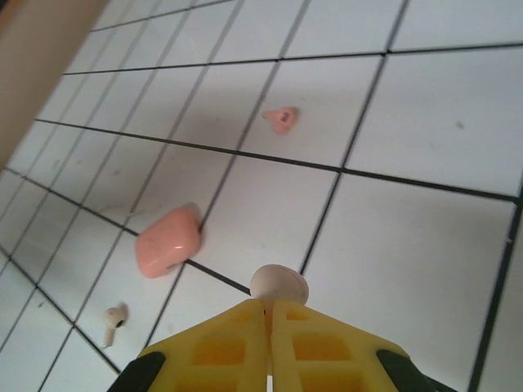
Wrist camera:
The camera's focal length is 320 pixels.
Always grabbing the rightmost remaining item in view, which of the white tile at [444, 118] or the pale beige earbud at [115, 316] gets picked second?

The pale beige earbud.

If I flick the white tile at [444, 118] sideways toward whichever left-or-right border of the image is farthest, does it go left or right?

Left.

